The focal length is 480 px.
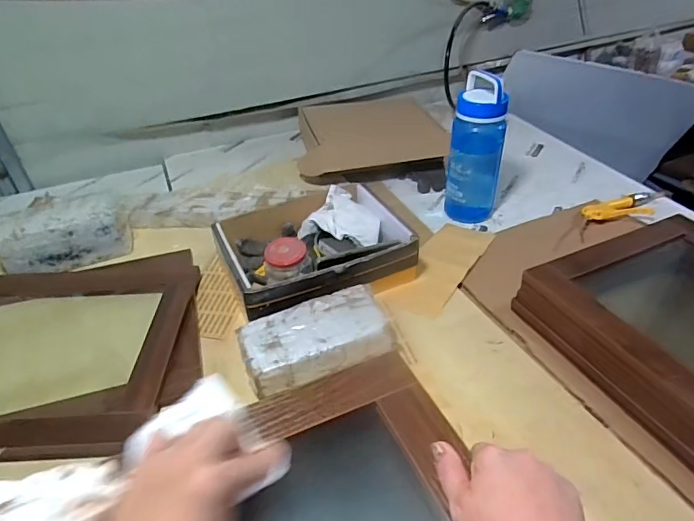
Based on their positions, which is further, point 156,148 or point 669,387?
point 156,148

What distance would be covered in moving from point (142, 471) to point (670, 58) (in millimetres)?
2035

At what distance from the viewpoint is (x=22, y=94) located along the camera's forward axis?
3.626 ft

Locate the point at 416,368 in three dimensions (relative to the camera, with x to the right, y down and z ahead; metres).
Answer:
(0.101, 0.157, 0.701)

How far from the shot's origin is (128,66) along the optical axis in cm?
124.3

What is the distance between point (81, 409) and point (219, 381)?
14.31 inches

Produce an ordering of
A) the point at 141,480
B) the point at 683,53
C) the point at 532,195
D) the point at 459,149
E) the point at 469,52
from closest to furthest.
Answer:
the point at 141,480 → the point at 459,149 → the point at 532,195 → the point at 469,52 → the point at 683,53

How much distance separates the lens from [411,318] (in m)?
0.788

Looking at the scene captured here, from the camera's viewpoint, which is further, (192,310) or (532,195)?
(532,195)

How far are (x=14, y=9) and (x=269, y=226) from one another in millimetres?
750

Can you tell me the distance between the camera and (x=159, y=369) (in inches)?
27.19

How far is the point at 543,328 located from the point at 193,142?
1.024 m

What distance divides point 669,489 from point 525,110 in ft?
4.831

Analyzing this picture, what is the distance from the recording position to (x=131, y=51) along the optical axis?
4.048ft

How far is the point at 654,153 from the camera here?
64.11 inches

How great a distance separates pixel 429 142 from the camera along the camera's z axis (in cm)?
124.2

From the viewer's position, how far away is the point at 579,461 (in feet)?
1.927

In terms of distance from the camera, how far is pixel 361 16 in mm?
1354

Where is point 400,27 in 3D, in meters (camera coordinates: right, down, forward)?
(0.155, -0.669, 1.384)

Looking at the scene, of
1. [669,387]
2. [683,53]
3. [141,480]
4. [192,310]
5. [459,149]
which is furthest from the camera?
[683,53]

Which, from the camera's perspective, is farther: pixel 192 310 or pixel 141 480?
pixel 192 310

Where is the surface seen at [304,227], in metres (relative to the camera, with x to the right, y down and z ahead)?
(-0.078, -0.060, 0.886)

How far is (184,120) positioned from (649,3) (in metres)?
1.607
